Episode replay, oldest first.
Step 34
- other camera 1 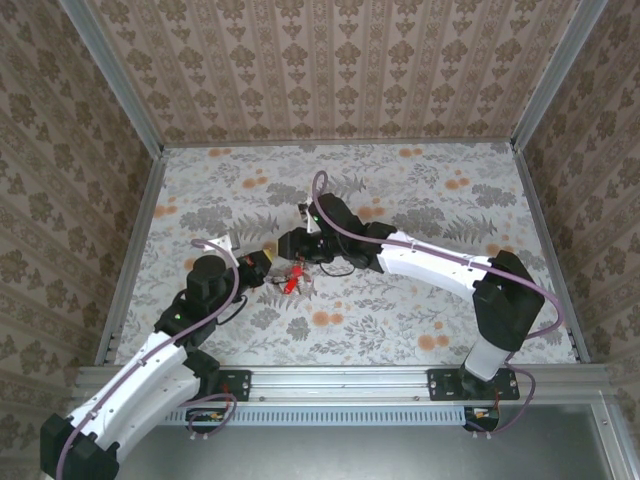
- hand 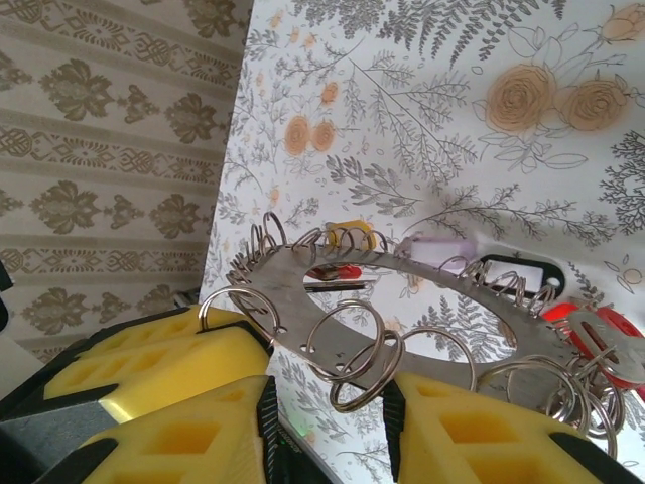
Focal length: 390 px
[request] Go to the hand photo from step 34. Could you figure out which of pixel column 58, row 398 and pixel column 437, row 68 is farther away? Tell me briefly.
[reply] Pixel column 437, row 68.
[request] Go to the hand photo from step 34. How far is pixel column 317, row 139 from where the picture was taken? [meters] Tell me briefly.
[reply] It's about 0.370 meters away.
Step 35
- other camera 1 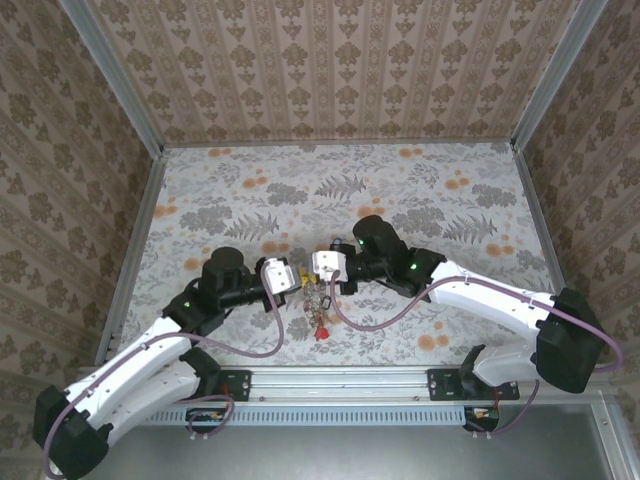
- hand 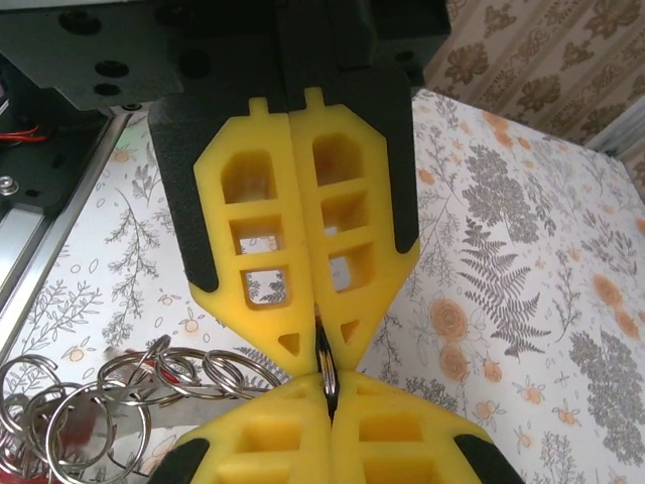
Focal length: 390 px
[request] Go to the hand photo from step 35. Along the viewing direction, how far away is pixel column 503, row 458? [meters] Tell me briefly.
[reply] Close to 0.059 meters.
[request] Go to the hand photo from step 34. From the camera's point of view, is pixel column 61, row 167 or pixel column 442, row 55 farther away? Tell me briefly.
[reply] Pixel column 61, row 167.
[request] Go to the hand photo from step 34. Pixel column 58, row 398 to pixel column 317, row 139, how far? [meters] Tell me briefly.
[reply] I'd say 0.307 meters.
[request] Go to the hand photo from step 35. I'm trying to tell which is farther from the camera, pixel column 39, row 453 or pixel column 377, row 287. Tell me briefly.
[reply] That's pixel column 39, row 453.
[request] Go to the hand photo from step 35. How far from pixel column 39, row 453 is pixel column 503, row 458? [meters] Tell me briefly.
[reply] About 0.226 meters.
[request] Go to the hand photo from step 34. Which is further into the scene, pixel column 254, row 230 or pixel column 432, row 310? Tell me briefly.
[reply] Pixel column 254, row 230 is deeper.
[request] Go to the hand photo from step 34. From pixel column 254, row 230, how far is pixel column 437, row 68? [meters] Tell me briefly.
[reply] I'd say 0.244 meters.
